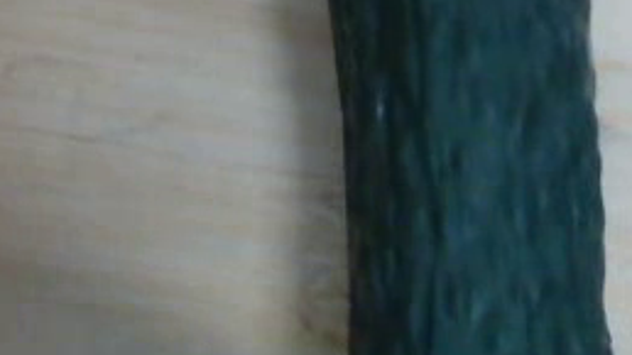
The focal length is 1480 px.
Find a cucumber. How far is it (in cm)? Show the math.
Location: (459, 123)
Edge pixels: (350, 254), (601, 236)
Size in the image = √((601 - 350)² + (254 - 236)²) = 252 px
True size ≈ 3.3 cm
Distance = focal length · true size / size in the image = 1480 · 3.3 / 252 = 19.4 cm
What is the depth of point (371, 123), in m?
0.196
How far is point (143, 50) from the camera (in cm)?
22.0
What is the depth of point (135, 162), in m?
0.219
